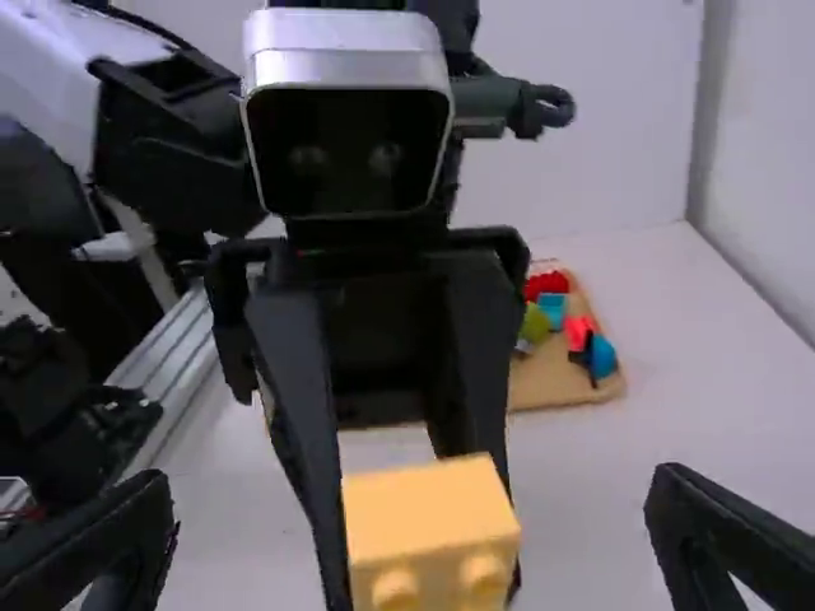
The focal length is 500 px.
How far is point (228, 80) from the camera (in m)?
0.251
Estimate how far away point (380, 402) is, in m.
0.170
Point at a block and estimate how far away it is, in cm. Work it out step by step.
Location: (432, 522)
Opposite edges: (347, 544), (520, 529)
Apparent span = √((520 − 347)² + (544 − 529)²) = 174 px
Actual span ≈ 3.1 cm
Distance = focal length × actual span / apparent span = 500 × 3.1 / 174 = 8.9 cm
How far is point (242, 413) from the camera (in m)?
0.576
